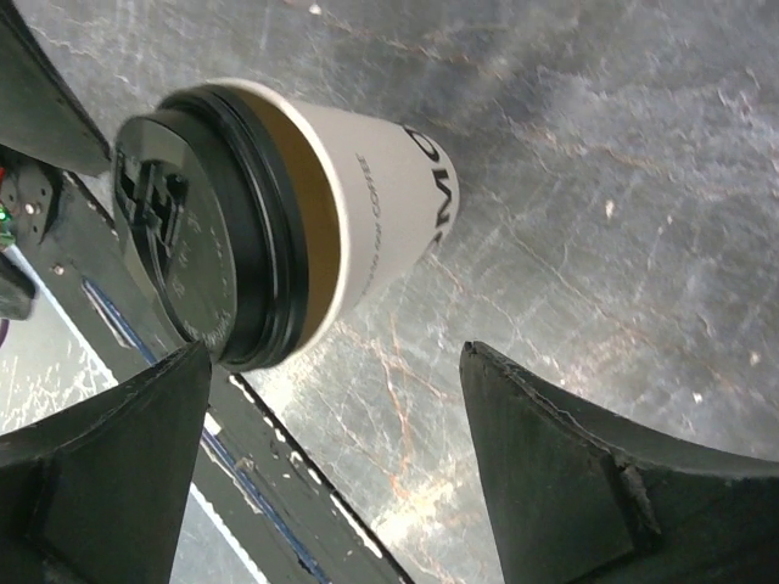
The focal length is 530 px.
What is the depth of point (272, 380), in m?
0.335
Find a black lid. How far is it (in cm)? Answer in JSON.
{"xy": [207, 207], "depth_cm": 13.5}
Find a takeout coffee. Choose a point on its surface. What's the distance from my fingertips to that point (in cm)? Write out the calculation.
Where the fingertips would meet: at (333, 353), depth ≈ 15.0 cm
Takeout coffee: at (290, 197), depth ≈ 13.3 cm
Ahead = object depth - fingertip depth = 13.3 - 15.0 = -1.7 cm
Right of the fingertips ≈ -1.1 cm
Down from the fingertips ≈ -4.1 cm
Distance = sqrt(ahead^2 + right^2 + down^2) = sqrt((-1.7)^2 + (-1.1)^2 + (-4.1)^2) = 4.6 cm
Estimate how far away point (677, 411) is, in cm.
20.5
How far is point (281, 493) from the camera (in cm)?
35.9
